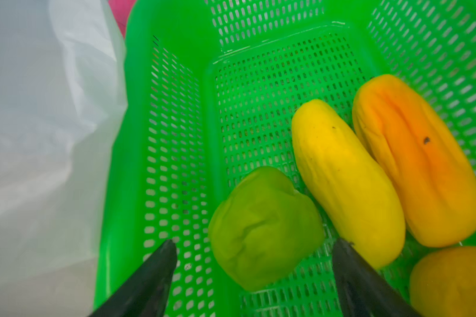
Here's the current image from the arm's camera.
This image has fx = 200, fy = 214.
How wide should I open the fingers to get around the green fruit near (x=263, y=228) in meters? Leave out the unit. -> 0.068
Based on this photo, what's the distance between the green fruit near (x=263, y=228) and the orange fruit near (x=415, y=159) in meters? Leave out the unit. -> 0.114
Find the real distance, not the image one, between the yellow-orange fruit near (x=471, y=283) and the long yellow fruit near (x=347, y=178). Use meters. Leave out the unit. -> 0.082
